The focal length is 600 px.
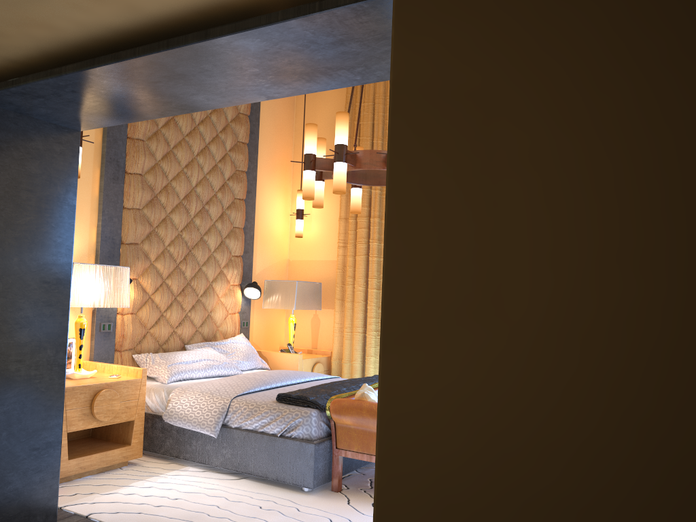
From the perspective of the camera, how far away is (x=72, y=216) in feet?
10.6

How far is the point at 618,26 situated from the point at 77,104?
2.57m

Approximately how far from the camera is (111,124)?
3.10 metres

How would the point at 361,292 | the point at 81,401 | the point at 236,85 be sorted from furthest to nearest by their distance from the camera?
the point at 361,292, the point at 81,401, the point at 236,85

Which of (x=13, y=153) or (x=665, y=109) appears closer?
(x=665, y=109)

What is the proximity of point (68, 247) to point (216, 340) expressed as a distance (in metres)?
2.79

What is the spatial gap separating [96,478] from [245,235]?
2.96 metres

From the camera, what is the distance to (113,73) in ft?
7.79

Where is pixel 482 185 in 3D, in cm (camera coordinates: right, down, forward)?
(21, -14, 94)

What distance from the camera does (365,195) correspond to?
20.7ft

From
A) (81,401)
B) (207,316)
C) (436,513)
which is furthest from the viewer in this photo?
(207,316)

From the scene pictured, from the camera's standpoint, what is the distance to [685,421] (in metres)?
0.79

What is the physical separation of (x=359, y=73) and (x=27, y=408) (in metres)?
2.32

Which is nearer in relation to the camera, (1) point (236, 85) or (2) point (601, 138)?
(2) point (601, 138)

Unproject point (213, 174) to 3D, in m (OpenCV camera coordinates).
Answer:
(-1.30, -0.96, 5.81)

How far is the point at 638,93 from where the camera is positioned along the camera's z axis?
84cm

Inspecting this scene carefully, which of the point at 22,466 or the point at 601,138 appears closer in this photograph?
the point at 601,138

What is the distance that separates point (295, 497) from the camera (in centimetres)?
376

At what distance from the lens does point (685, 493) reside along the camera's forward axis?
782 mm

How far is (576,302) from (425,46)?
485 millimetres

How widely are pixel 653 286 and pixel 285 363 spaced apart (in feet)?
18.0

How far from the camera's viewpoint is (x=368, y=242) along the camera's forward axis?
20.8 ft

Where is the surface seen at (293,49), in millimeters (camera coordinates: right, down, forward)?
(-186, -771, 2077)
